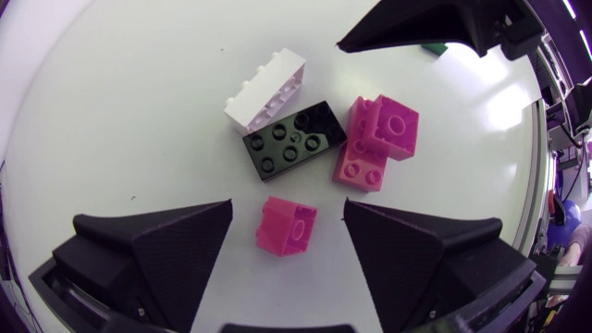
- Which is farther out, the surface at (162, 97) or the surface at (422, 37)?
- The surface at (162, 97).
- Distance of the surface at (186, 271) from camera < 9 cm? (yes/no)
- Yes.
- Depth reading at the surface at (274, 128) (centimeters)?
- Around 13.4 cm.
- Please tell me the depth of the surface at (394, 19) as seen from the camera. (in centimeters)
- Around 6.9 cm.
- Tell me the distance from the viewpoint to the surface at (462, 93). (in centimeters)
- Around 17.4 cm.
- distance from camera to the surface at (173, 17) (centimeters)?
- Around 18.6 cm.
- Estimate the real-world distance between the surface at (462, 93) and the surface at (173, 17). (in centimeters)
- Around 35.2 cm.
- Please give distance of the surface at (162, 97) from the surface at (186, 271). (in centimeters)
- Around 15.5 cm.
